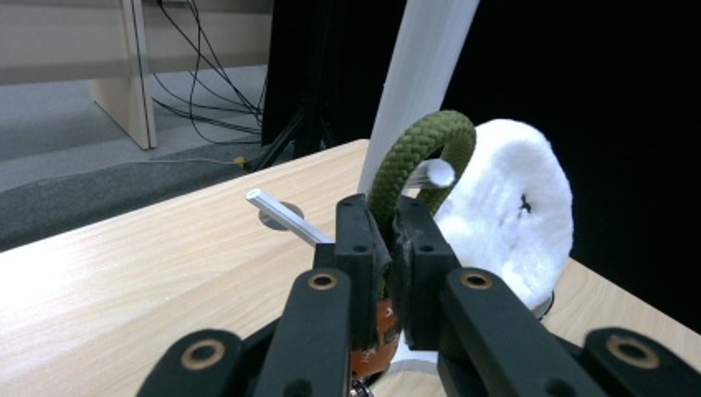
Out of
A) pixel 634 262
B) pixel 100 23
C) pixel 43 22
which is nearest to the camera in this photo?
pixel 634 262

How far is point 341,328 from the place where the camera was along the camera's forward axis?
2.28 inches

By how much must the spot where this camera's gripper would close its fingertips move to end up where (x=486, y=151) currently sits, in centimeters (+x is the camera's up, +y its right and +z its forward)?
(3.6, 7.7, 11.4)

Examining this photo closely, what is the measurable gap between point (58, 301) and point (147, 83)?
1.373 metres

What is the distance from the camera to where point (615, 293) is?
39.8 centimetres

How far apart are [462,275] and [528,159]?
0.200m

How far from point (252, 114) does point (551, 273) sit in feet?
6.100

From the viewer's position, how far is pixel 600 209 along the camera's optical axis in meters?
0.813

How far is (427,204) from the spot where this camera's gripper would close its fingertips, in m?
0.023

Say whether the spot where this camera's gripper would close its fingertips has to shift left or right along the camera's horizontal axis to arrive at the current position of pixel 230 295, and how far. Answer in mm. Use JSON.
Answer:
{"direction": "left", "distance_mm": 110}

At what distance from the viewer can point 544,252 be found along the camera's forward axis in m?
0.273

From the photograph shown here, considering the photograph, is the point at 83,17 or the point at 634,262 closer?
the point at 634,262

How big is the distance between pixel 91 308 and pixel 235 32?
1517mm

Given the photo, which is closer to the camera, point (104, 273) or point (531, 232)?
point (531, 232)

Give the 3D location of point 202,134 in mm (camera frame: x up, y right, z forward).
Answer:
(301, -700, 1710)

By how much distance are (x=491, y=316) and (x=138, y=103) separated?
1.662m

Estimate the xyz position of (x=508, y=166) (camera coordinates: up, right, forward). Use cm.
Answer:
(2.1, 10.7, 23.9)

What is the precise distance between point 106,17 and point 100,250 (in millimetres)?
1260

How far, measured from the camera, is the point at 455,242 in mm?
212

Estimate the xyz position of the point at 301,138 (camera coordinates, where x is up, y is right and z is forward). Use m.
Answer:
(0.246, -0.194, 1.483)

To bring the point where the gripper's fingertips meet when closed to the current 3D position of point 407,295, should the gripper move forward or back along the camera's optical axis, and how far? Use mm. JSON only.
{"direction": "back", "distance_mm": 30}

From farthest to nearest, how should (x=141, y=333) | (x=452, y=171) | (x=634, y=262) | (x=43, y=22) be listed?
1. (x=43, y=22)
2. (x=634, y=262)
3. (x=141, y=333)
4. (x=452, y=171)

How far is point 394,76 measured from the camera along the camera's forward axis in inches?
4.58

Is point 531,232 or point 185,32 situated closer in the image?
point 531,232

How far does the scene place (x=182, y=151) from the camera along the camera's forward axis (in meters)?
1.579

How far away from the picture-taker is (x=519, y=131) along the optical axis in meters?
0.237

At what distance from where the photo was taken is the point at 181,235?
0.343 metres
